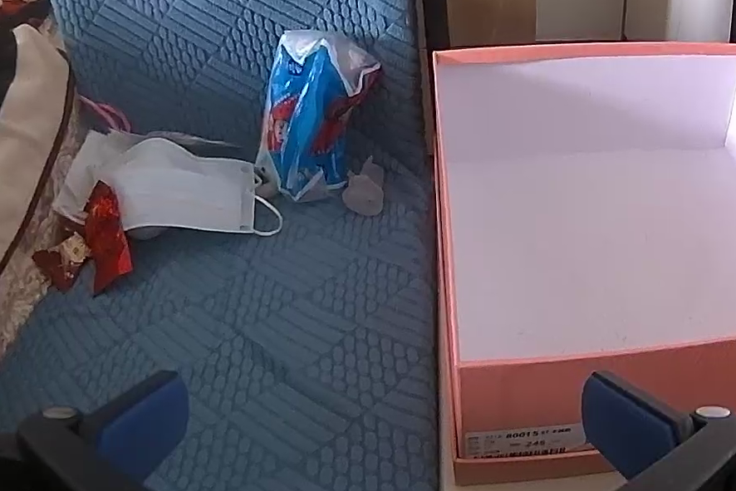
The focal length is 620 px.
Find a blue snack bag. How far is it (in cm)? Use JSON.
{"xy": [322, 74], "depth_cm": 50.0}
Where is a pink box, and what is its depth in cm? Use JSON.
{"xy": [650, 213], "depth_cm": 50.5}
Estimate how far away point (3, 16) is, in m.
0.574
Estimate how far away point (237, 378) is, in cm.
42.8
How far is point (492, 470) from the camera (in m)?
0.331
